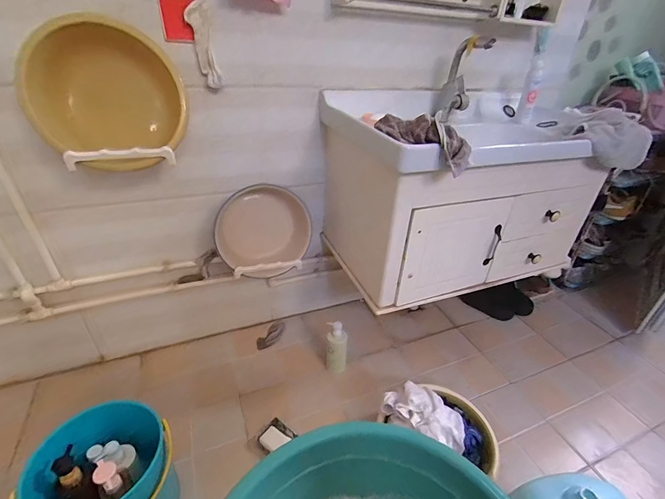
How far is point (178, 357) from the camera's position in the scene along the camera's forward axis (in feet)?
4.21

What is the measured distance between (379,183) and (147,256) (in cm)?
77.4

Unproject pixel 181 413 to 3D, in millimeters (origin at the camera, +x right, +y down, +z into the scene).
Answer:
(-477, 521, 1092)

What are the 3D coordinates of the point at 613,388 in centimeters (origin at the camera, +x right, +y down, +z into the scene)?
(101.6, 50.4, 119.1)

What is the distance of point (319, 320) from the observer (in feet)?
4.78

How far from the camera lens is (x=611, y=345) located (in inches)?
54.79

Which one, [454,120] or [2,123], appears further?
[454,120]

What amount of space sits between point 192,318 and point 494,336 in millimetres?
1459

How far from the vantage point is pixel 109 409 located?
2.610 ft

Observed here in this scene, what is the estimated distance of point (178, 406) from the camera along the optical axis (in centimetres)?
111.6

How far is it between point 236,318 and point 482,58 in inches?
63.77

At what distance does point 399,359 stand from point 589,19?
4.579 ft

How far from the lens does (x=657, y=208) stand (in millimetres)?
1688

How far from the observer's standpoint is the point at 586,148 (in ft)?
2.89

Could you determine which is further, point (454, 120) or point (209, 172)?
point (454, 120)

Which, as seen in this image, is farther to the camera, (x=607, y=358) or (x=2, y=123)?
(x=607, y=358)

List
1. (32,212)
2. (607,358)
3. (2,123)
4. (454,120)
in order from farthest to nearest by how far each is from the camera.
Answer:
(607,358) > (454,120) > (32,212) > (2,123)

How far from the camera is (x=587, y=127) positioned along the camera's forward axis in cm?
93.3

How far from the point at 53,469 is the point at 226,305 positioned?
45.97 inches

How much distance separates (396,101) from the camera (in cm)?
108.8

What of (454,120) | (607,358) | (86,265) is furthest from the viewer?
(607,358)

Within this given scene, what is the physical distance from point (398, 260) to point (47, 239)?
953 millimetres

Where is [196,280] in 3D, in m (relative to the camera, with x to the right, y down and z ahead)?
(-0.461, 0.107, 1.187)
